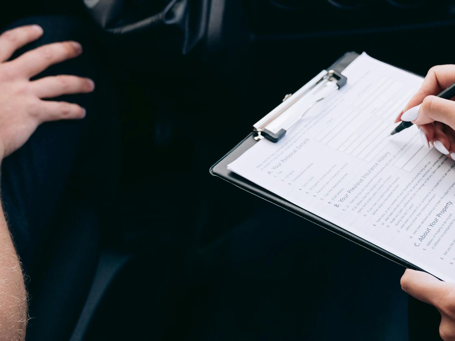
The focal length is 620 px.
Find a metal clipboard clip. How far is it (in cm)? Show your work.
Pixel: (290, 103)
Edges: (255, 139), (338, 71)
Size in pixels = √((338 - 255)² + (139 - 71)²) = 107 px
Actual size ≈ 8.8 cm
Depth = focal length × actual size / size in pixels = 620 × 8.8 / 107 = 51.0 cm
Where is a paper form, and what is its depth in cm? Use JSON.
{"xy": [442, 199], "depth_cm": 45.5}
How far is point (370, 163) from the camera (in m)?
0.481
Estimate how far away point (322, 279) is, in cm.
65.8
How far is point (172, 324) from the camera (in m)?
0.673
